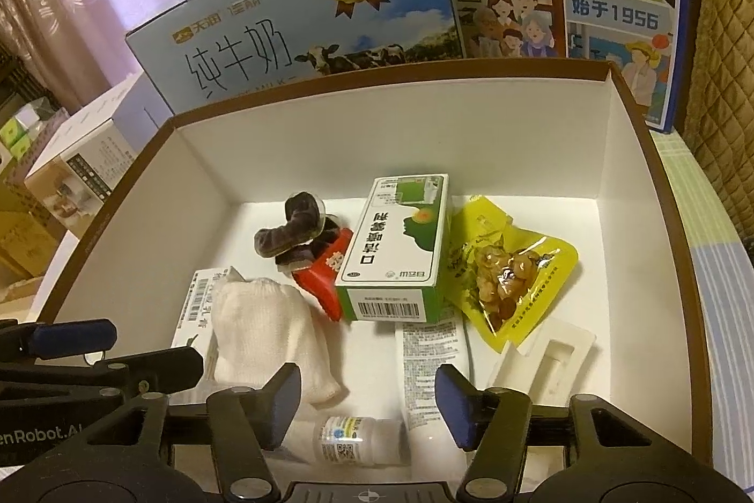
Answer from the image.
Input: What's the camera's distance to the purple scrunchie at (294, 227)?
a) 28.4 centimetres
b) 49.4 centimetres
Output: a
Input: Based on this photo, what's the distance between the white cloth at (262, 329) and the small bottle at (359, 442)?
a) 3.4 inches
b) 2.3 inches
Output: a
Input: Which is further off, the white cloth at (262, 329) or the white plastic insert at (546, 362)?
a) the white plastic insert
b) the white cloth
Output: b
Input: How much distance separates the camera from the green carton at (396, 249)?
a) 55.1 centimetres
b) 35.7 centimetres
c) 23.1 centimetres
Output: c
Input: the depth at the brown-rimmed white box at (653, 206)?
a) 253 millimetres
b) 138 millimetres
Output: b
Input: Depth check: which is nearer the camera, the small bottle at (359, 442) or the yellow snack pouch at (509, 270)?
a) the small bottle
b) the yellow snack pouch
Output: a
